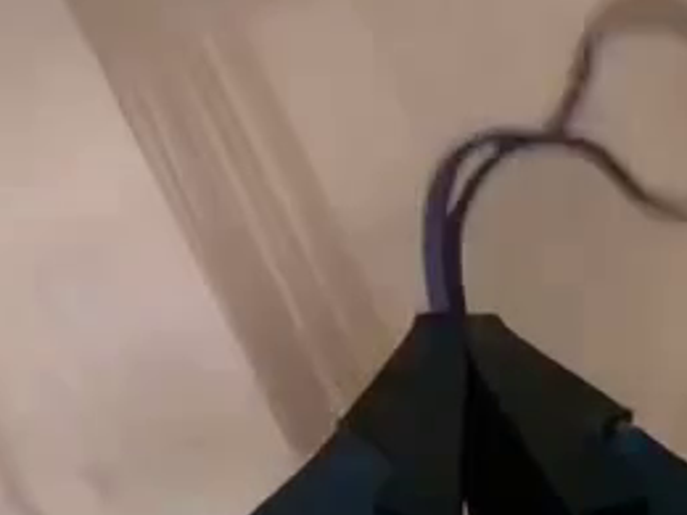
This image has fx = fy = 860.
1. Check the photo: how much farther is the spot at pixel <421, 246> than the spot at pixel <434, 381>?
Looks like 0.067 meters.
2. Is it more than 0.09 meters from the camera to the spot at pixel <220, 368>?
yes
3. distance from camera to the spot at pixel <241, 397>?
I'd say 0.151 meters.
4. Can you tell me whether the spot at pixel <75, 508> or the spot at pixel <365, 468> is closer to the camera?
The spot at pixel <365, 468> is closest.
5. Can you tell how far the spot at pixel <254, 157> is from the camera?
That's 0.153 meters.
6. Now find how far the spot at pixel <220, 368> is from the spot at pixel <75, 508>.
My estimate is 0.034 meters.
